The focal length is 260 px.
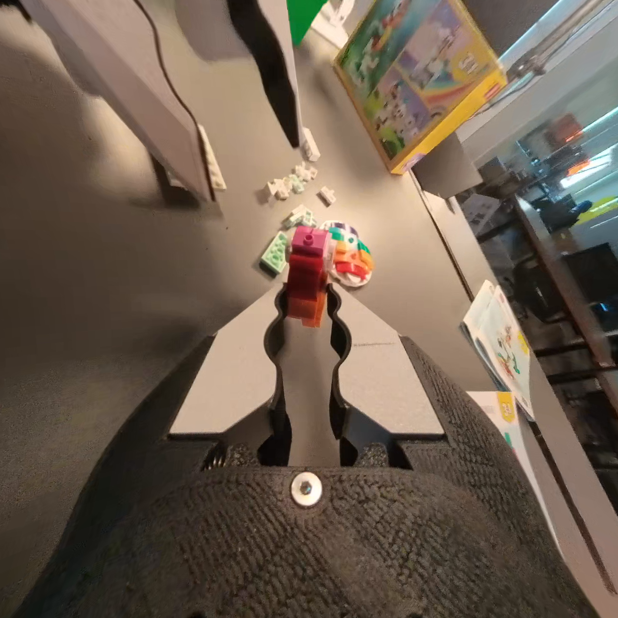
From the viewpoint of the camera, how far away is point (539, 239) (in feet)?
5.83

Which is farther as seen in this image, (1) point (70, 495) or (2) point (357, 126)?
(2) point (357, 126)

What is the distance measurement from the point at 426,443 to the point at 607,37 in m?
5.77

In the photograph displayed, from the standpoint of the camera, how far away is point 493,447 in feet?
0.20

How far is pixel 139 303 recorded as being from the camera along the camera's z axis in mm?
121

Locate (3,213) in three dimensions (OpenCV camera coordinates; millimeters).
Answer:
(-122, -38, 104)

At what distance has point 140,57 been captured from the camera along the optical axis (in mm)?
75

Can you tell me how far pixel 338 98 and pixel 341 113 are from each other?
0.03m

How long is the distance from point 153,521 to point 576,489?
52.5cm

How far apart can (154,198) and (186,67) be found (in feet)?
0.45

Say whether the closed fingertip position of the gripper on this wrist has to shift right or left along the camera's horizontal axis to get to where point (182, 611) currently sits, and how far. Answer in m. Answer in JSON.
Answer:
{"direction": "left", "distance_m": 0.018}

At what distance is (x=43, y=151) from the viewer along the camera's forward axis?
0.12 meters

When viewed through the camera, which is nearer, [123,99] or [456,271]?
[123,99]

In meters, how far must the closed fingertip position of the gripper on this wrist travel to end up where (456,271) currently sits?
0.32

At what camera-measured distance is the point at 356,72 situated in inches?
14.43

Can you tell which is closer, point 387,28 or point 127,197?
point 127,197

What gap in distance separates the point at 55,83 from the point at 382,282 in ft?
0.82

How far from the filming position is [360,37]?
35.1cm

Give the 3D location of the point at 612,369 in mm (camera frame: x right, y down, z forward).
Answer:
(1610, 319, 1376)

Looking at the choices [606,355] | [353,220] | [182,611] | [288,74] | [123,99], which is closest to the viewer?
[182,611]

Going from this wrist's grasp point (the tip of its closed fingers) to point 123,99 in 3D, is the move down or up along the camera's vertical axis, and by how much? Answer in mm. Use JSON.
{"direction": "up", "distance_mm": 49}

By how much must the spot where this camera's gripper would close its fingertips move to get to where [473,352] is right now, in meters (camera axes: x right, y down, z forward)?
(0.199, 0.066, 0.160)

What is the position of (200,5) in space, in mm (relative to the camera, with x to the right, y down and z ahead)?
(-47, -132, 113)

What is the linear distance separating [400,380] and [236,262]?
121 millimetres

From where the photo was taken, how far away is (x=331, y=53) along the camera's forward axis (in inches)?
16.13

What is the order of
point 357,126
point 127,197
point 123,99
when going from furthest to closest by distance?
1. point 357,126
2. point 127,197
3. point 123,99

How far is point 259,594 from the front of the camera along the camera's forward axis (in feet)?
0.13
